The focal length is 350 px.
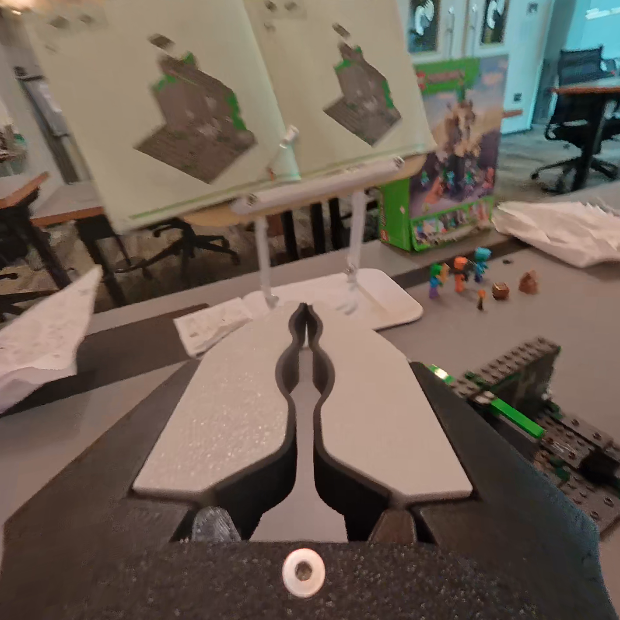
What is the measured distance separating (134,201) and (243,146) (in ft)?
0.368

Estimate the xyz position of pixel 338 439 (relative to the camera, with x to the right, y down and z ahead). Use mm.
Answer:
(6, 27, 72)

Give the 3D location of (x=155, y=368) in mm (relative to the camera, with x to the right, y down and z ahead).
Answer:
(-185, 71, 417)

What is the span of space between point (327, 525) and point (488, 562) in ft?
0.723

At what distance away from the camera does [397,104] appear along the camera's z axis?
43.4 centimetres

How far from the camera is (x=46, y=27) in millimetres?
298

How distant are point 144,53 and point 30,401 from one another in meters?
0.372

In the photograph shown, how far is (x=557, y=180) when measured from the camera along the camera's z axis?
340.7cm

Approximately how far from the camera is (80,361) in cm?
44.3

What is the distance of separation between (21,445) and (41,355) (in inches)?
3.58

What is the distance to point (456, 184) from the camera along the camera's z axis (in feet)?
1.995

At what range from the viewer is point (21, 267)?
289.2cm

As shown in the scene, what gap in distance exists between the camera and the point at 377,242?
684 millimetres

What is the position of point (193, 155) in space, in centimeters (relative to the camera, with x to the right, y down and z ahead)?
(-10.7, -14.0, 33.1)

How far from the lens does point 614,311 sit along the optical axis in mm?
418

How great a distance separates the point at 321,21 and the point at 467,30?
19.198ft

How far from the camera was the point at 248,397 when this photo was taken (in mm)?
82
